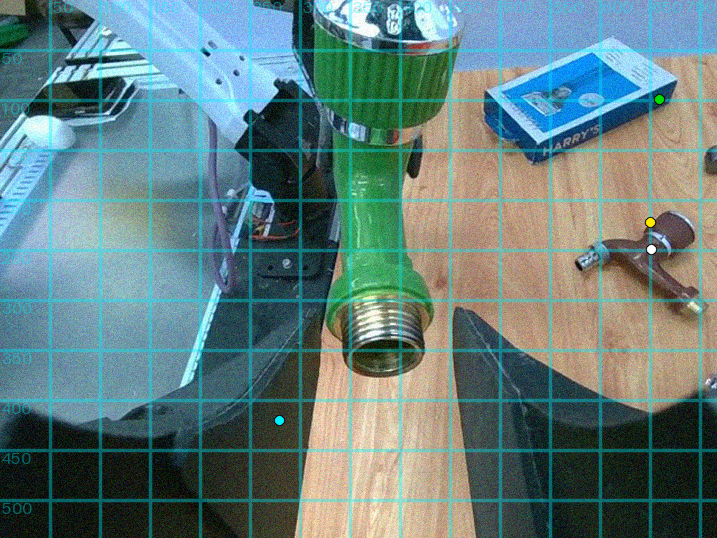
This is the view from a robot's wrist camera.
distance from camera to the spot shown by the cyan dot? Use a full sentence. The distance from the camera to the spot shown by the cyan dot is 9.9 cm.
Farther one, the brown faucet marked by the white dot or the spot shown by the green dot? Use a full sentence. Given the brown faucet marked by the white dot and the spot shown by the green dot, the farther one from the lens is the spot shown by the green dot.
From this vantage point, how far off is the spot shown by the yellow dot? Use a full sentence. From the viewpoint of this photo, the spot shown by the yellow dot is 46.9 cm away.
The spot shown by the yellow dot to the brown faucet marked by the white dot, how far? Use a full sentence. The 3D distance between the spot shown by the yellow dot and the brown faucet marked by the white dot comes to 5.9 cm.
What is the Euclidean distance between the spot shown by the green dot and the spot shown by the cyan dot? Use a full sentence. The Euclidean distance from the spot shown by the green dot to the spot shown by the cyan dot measures 61.6 cm.
